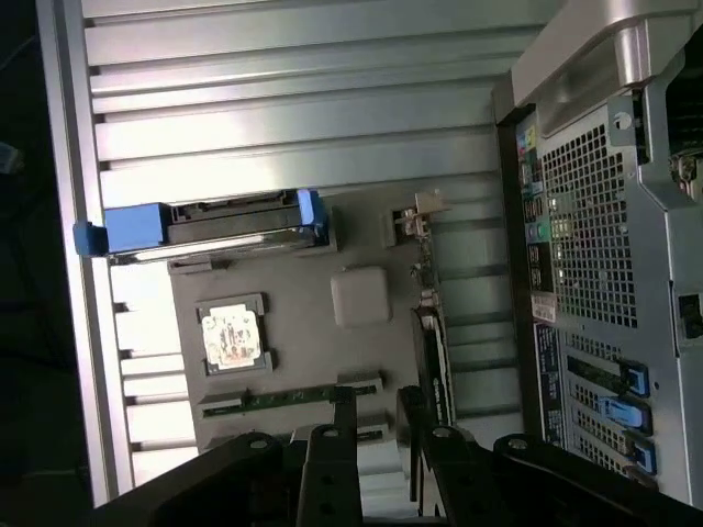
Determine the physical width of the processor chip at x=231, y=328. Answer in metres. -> 0.044m
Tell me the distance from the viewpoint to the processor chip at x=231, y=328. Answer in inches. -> 13.5in
